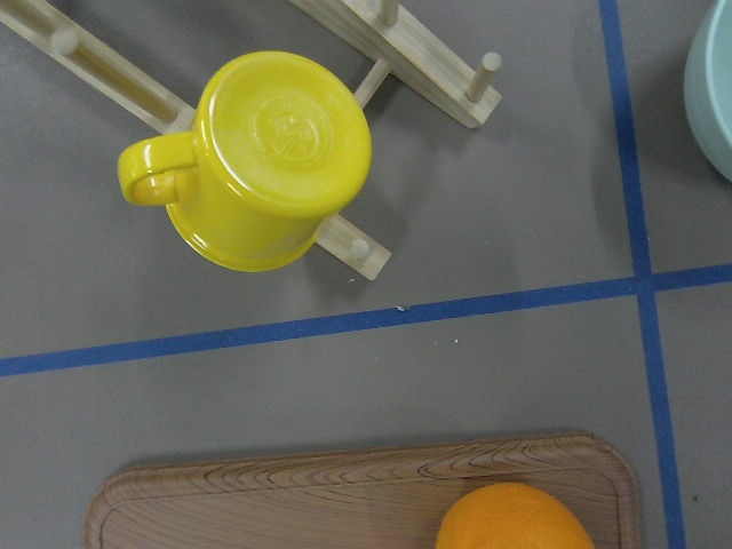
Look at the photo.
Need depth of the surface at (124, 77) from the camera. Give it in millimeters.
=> Its depth is about 195 mm.
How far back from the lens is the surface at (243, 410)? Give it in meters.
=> It's about 0.299 m away.
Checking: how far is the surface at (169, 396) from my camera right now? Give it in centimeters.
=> 29.9 cm or so.
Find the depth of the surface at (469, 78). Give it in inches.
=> 10.8 in or so.
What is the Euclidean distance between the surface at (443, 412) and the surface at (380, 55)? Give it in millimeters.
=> My estimate is 198 mm.
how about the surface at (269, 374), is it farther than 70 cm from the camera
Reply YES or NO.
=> NO
